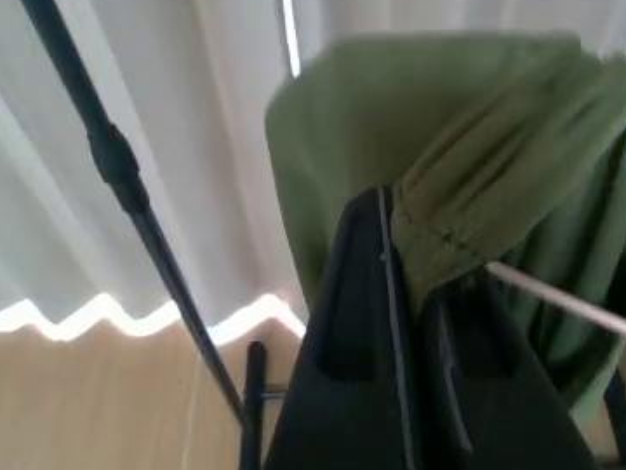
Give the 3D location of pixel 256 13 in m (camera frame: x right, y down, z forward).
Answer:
(-0.071, -0.281, 0.715)

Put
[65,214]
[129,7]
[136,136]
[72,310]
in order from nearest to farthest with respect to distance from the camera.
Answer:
1. [129,7]
2. [136,136]
3. [65,214]
4. [72,310]

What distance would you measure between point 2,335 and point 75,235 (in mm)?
445

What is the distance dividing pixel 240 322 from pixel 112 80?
0.68 meters

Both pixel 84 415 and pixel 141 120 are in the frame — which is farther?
pixel 84 415

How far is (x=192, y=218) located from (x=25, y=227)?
332 millimetres

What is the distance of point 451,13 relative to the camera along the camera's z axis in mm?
711

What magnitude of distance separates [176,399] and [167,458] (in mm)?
125

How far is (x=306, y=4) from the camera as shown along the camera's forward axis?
0.70 meters

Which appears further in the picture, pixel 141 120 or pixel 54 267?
pixel 54 267

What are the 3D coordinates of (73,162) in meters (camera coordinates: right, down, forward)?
(-0.390, -0.119, 0.946)

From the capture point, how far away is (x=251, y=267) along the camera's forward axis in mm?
1169

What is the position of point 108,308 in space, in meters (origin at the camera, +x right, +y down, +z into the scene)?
(-0.475, 0.171, 1.347)

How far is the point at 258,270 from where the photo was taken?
119.0cm

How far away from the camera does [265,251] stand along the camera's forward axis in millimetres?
1142

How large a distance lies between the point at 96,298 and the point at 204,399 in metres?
0.34

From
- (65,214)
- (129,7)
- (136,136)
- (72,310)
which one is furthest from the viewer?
(72,310)

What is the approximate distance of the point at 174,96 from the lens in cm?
80.0

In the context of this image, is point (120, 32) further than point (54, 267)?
No

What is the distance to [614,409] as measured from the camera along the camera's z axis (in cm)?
114.1

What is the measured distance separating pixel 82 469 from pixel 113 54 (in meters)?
0.88

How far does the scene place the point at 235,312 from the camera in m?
1.30

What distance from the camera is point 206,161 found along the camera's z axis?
90.7 cm
